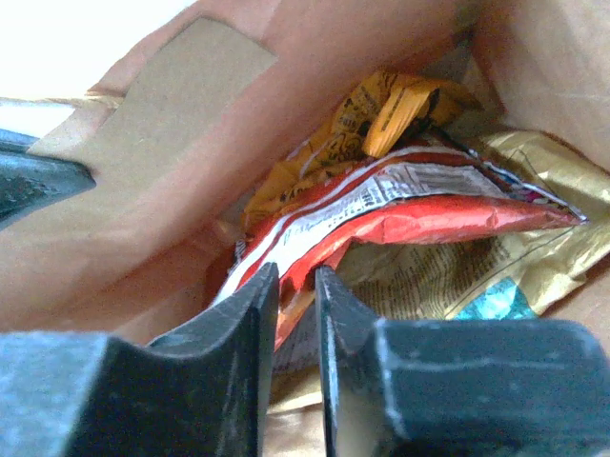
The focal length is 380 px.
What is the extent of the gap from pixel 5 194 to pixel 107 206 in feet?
0.166

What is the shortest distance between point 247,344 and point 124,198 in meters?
0.146

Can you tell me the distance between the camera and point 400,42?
23.2 cm

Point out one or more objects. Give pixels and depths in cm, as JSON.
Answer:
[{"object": "long red chip bag", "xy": [419, 219], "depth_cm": 14.5}, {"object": "crumpled yellow-orange packet", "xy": [381, 119], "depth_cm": 23.0}, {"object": "gold packet", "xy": [538, 252], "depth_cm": 16.4}]

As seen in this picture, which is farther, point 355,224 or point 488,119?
point 488,119

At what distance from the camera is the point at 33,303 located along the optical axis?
21.8 centimetres

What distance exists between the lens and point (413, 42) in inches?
9.58

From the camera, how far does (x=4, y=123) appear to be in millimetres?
125

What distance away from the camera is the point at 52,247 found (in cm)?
19.8

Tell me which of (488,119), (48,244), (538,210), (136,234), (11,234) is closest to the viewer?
(538,210)

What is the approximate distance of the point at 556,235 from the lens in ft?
0.518

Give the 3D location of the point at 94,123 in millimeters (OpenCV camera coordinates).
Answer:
(-76, -36, 129)

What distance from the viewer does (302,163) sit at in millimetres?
328

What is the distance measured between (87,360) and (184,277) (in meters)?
0.309

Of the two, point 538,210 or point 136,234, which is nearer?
point 538,210

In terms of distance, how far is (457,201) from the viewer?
0.147m

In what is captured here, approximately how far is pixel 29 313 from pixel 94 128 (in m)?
0.155

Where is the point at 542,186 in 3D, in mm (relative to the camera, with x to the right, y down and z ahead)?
(103, -18, 166)
